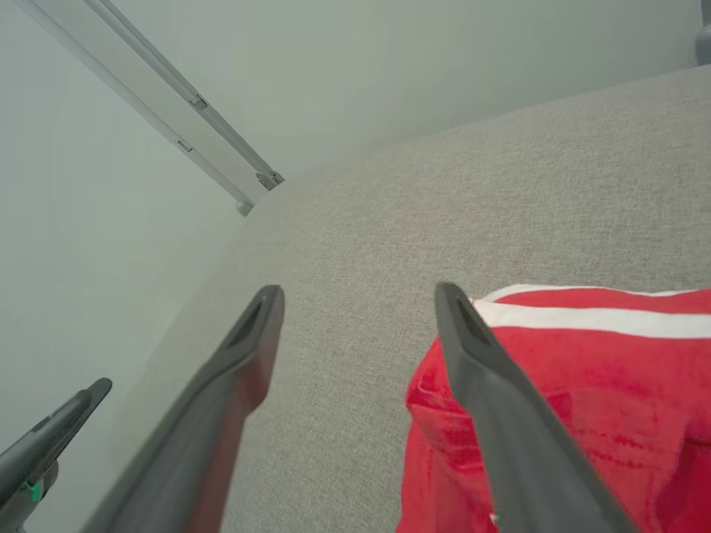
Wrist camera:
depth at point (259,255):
18 inches.
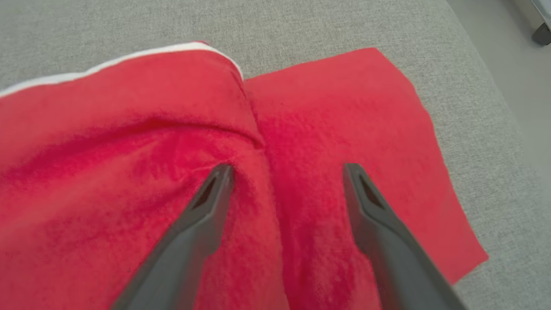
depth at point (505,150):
6 inches.
